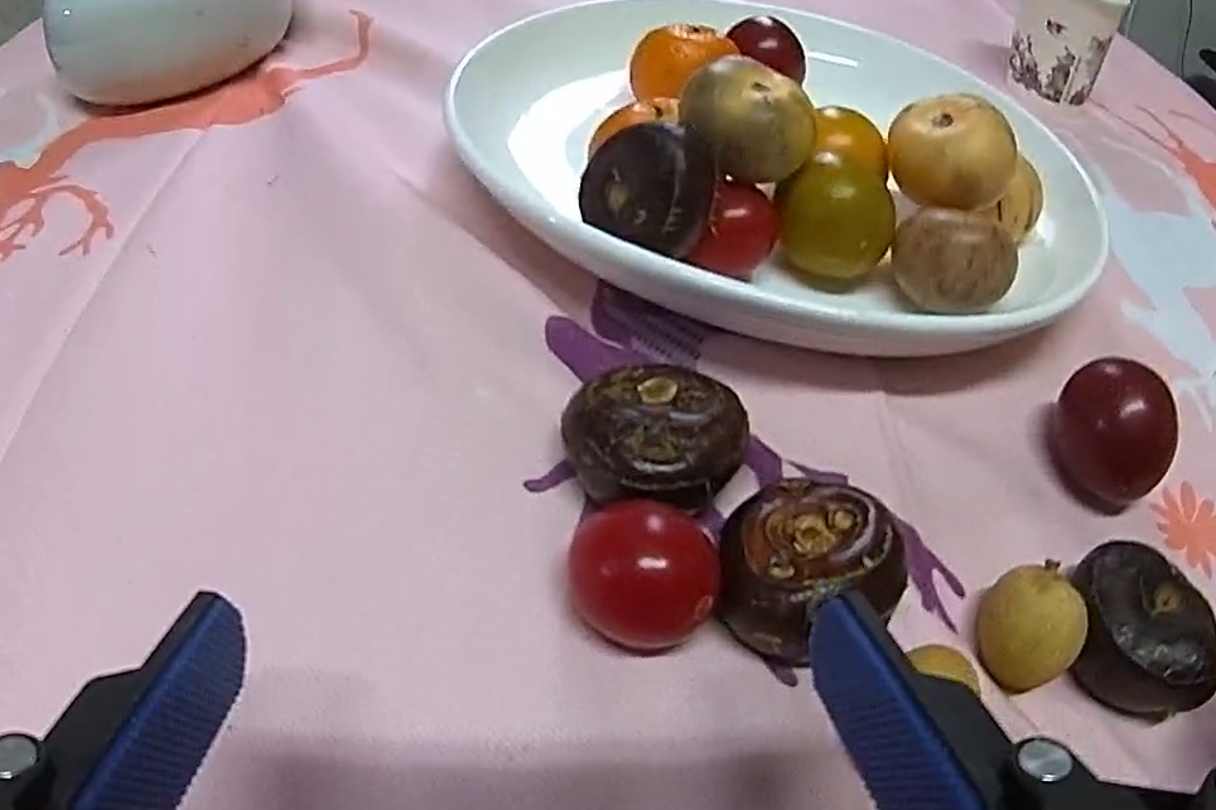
Q: Moving your eyes downward from the top of the picture, which do you hit first: the small red tomato @ (640, 560) or the paper cup?
A: the paper cup
Q: A helper must lay a rope straight from the camera to one object. Which requires the longest rope, the paper cup or the small red tomato @ (640, 560)?
A: the paper cup
Q: If this scene were split into depth-ordered layers for compositing, would the layer for the small red tomato @ (640, 560) sit below the layer for the paper cup?
A: no
Q: If the image were flipped only top to bottom, which side of the paper cup would the small red tomato @ (640, 560) be on, left or right?
A: left
Q: Measuring how far the paper cup is from the small red tomato @ (640, 560), with the tape's end hooked on the paper cup, which way does the tape run across the photo: right or left?
A: left
